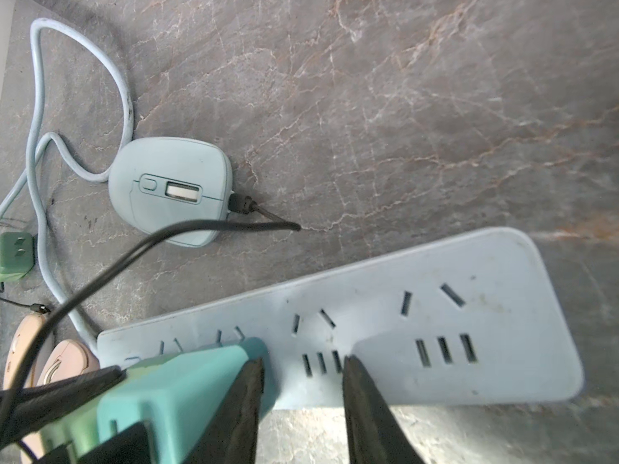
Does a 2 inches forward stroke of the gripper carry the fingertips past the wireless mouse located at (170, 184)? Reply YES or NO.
NO
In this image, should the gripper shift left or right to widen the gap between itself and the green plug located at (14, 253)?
right
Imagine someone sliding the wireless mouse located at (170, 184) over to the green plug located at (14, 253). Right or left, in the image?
left
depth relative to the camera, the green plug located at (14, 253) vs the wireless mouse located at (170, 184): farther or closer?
farther
